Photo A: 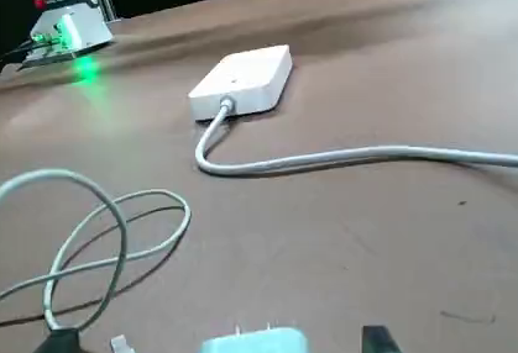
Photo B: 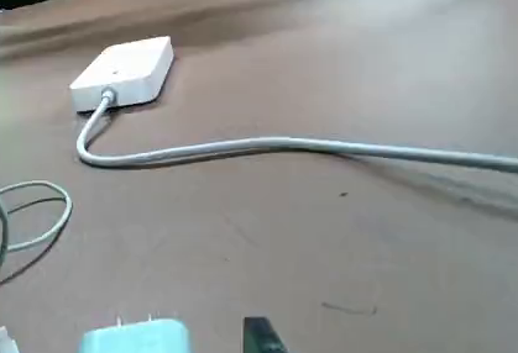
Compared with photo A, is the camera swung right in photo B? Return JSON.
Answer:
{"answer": "yes"}
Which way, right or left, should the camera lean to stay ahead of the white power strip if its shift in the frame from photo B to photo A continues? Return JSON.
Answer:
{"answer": "right"}
